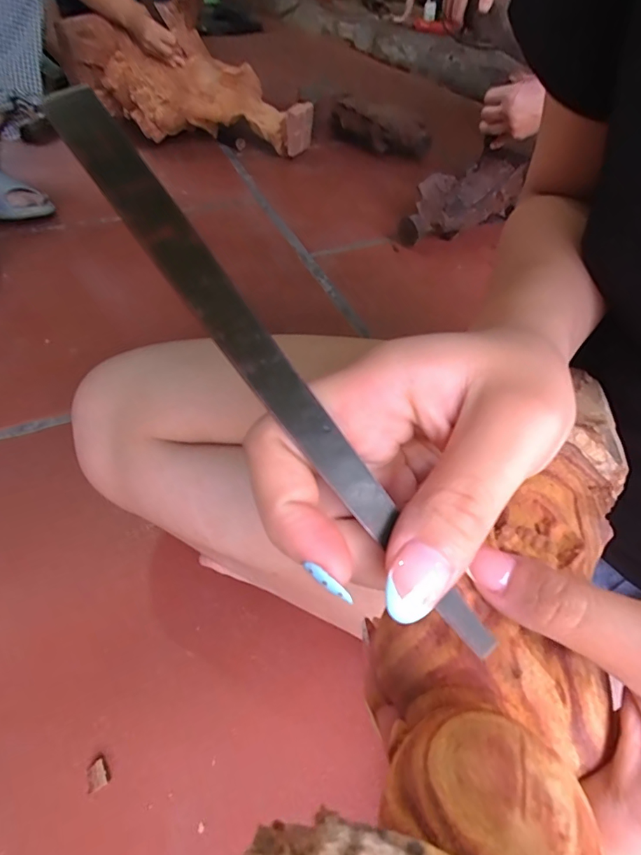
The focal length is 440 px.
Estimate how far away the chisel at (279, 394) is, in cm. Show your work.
Edges: (62, 94), (478, 655)
Actual span ≈ 19.6 cm
Span in the image = √((478 - 62)² + (655 - 94)²) = 698 px
Distance = focal length × actual span / span in the image = 440 × 19.6 / 698 = 12.4 cm
